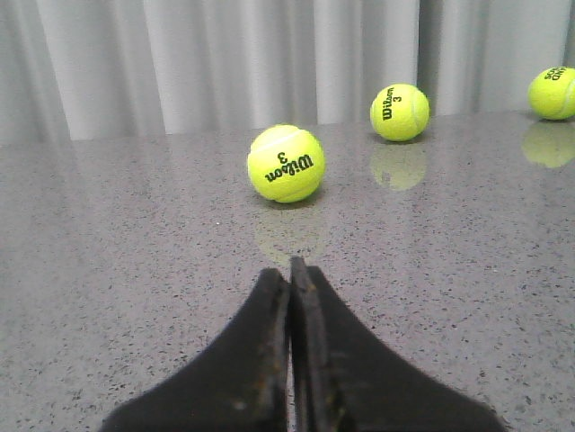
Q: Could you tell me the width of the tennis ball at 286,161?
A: 6.5 centimeters
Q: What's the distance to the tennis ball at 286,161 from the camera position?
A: 35.5 centimeters
